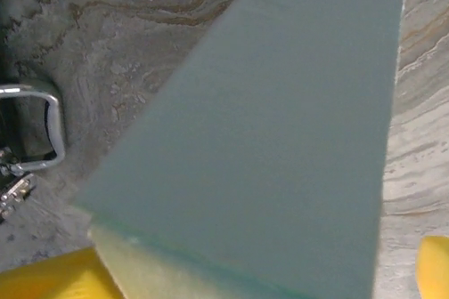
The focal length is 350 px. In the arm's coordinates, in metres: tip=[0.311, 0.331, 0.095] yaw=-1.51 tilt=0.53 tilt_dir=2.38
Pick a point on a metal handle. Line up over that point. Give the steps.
Metal handle: at (28, 88)
Where the gripper would land: (349, 85)
Offset right in the image ≈ -0.180 m
Offset up in the image ≈ -0.035 m
Image right, in the arm's axes = (cos(yaw), sin(yaw)) = (cos(-1.51), sin(-1.51)) = (0.061, -0.998)
Image up, in the arm's axes = (-sin(yaw), cos(yaw)) = (0.998, 0.061)
Move = offset right × image right + offset up × image up = -0.180 × (0.061, -0.998) + (-0.035) × (0.998, 0.061) = (-0.046, 0.178) m
Goal = tip + move = (0.311, 0.331) + (-0.046, 0.178) = (0.265, 0.509) m
Distance to move = √((-0.046)² + 0.178²) = 0.184 m
Lined up to begin with (within 0.02 m)? 0.184 ≥ 0.02, so no
